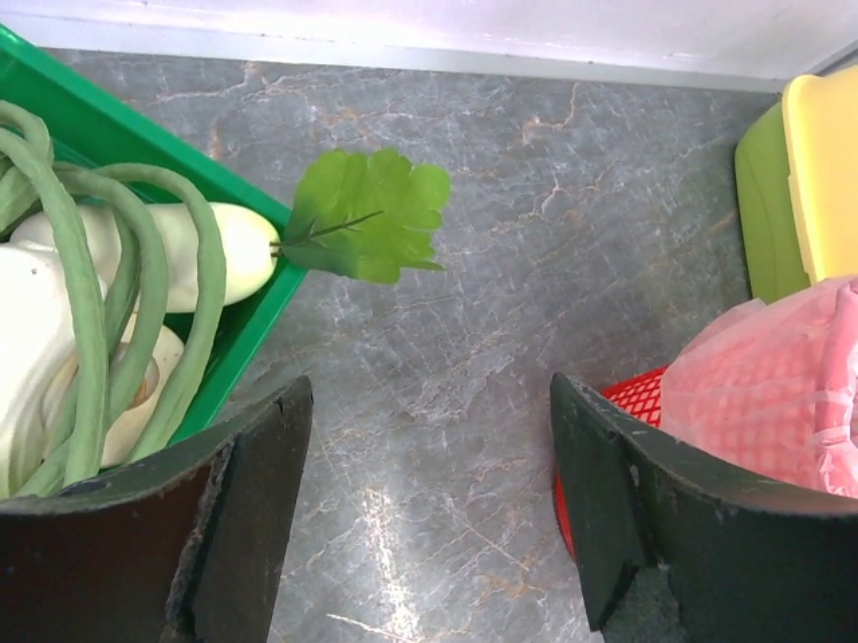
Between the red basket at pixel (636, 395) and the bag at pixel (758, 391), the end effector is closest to the bag.
